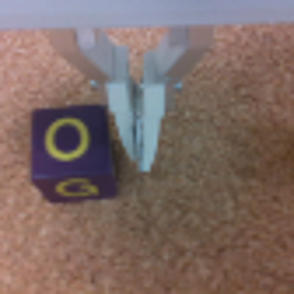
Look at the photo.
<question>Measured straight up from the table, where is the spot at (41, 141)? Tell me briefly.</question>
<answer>Measured up from the table, the spot at (41, 141) is at 3.4 cm.</answer>
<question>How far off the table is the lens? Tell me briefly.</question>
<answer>The lens's height over the table is 17.9 cm.</answer>
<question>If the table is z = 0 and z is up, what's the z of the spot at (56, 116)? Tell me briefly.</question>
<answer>The spot at (56, 116) is 3.4 cm above the table.</answer>
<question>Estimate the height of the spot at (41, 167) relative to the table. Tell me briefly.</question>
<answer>The spot at (41, 167) is 3.4 cm above the table.</answer>
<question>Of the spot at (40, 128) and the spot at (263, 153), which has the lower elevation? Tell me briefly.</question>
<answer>Of the spot at (40, 128) and the spot at (263, 153), the spot at (263, 153) is lower.</answer>
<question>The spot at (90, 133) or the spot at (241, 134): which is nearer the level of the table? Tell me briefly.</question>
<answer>Of the spot at (90, 133) and the spot at (241, 134), the spot at (241, 134) is lower.</answer>
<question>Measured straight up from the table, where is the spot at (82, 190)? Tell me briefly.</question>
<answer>The spot at (82, 190) is 1.6 cm above the table.</answer>
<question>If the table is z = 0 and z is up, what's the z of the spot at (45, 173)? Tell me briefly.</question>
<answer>The spot at (45, 173) is 3.4 cm above the table.</answer>
